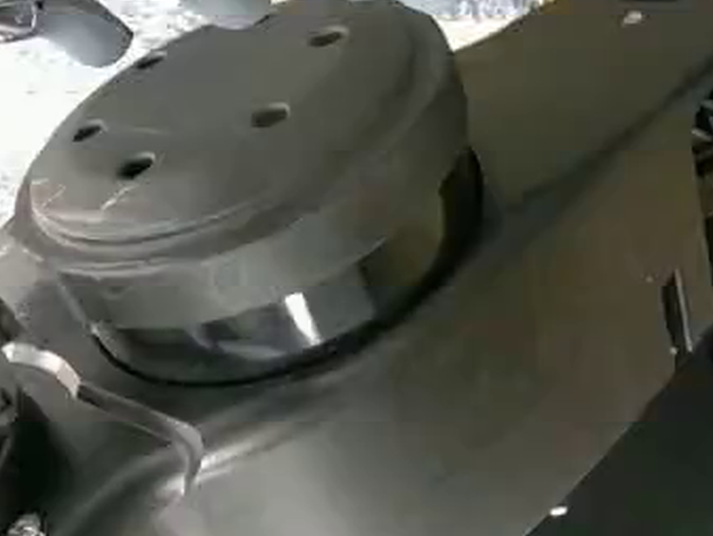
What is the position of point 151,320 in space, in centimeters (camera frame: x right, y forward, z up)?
(-4.7, 20.2, -1.2)

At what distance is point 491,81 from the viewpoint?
0.950 ft

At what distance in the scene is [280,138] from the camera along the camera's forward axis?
201 mm

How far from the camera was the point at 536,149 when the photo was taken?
254 millimetres

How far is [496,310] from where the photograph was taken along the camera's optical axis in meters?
0.233

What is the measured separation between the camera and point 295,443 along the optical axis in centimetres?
21.4

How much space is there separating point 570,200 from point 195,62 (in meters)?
0.104

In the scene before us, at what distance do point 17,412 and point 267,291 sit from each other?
0.074 m

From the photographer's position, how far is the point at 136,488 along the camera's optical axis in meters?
0.211

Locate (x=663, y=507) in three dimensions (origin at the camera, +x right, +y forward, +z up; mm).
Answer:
(114, 369, -90)

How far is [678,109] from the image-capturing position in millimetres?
264

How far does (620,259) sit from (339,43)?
0.101 meters

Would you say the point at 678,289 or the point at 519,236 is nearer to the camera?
the point at 519,236

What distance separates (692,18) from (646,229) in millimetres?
73

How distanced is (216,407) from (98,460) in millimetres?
33

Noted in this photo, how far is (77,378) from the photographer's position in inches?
9.34

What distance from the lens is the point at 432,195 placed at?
0.216m

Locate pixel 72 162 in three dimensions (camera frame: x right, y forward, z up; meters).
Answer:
(-0.072, 0.222, 0.027)

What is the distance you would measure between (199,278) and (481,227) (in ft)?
0.253

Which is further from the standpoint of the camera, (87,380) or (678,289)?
(678,289)
